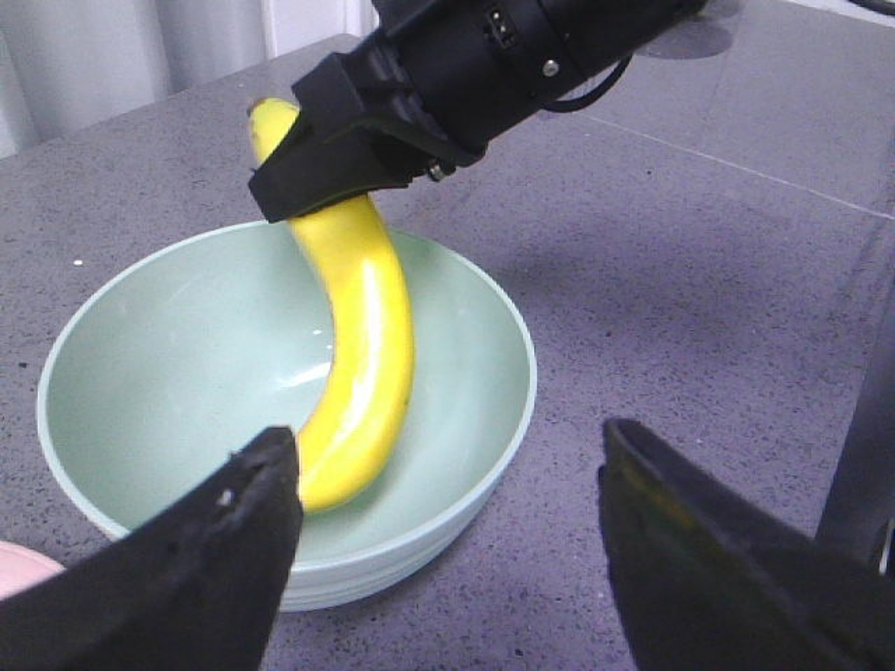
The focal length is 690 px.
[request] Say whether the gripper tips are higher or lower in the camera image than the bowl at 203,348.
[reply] lower
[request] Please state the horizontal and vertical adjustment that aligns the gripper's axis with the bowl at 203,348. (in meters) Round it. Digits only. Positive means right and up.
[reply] (-0.12, -0.07)
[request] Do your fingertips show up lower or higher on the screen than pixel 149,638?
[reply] higher
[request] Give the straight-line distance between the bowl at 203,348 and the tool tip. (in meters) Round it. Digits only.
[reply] 0.26
